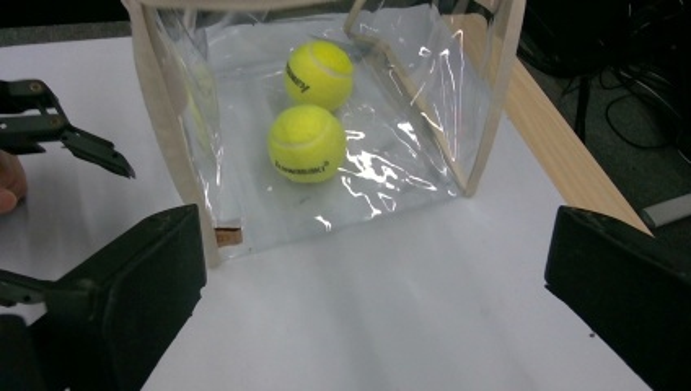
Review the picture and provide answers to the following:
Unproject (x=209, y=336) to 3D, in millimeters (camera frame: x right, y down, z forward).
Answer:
(-98, 103, 256)

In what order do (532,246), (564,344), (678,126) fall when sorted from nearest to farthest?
1. (564,344)
2. (532,246)
3. (678,126)

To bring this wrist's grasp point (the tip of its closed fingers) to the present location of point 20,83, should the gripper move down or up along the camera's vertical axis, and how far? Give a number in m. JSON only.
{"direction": "up", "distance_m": 0.069}

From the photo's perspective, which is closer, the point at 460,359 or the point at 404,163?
the point at 460,359

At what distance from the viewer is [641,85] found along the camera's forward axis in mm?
1485

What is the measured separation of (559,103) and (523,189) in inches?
49.93

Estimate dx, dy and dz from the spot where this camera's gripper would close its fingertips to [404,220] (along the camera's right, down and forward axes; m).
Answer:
(0.046, 0.017, 0.211)

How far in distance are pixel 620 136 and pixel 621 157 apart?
106 millimetres

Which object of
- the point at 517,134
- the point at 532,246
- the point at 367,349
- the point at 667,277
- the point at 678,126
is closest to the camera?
the point at 667,277

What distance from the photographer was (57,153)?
0.996 ft

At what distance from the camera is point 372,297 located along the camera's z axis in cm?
28.6

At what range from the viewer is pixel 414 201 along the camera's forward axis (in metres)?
0.335

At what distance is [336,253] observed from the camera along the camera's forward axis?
299mm

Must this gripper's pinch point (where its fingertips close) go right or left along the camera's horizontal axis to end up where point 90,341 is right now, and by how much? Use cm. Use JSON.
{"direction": "left", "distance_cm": 4.7}

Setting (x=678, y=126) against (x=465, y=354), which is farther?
(x=678, y=126)

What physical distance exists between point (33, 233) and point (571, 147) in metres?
0.541

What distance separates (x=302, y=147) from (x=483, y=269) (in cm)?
18.9

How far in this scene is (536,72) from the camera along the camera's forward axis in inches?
57.09

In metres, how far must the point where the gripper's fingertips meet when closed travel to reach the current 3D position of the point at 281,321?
0.188

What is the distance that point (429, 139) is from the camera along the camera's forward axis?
0.373 m

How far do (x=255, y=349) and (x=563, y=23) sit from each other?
5.279 ft

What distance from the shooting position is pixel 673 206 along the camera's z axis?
1190 mm

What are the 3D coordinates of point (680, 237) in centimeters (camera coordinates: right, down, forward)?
(111.7, 14.0, 117.3)

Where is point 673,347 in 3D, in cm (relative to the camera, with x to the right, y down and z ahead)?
(5.7, 2.6, 6.1)

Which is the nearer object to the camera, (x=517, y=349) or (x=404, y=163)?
(x=517, y=349)

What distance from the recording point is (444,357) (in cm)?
27.3

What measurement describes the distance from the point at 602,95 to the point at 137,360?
180.8 centimetres
